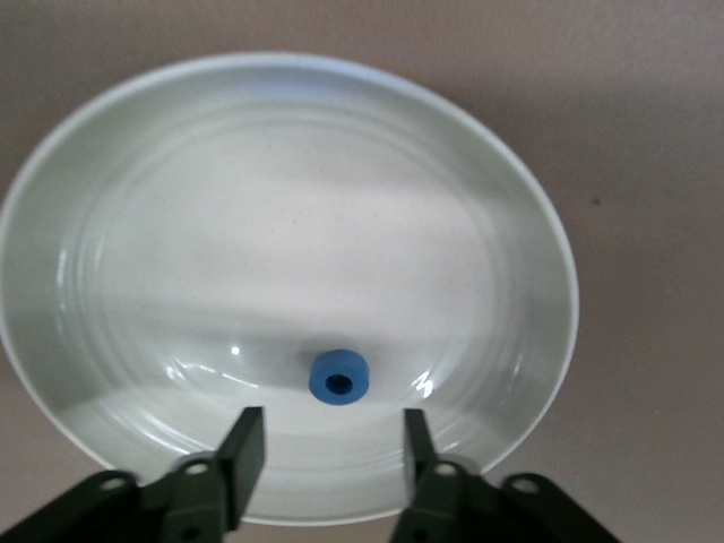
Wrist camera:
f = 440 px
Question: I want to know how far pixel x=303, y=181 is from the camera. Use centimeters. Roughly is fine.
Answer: 15

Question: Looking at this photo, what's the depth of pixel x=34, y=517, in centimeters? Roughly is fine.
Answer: 10

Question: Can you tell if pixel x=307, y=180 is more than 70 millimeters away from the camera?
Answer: yes

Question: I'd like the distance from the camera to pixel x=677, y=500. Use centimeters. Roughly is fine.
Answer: 24

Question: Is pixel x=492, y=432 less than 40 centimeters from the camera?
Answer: yes

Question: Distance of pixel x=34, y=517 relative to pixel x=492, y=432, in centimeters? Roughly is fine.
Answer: 15

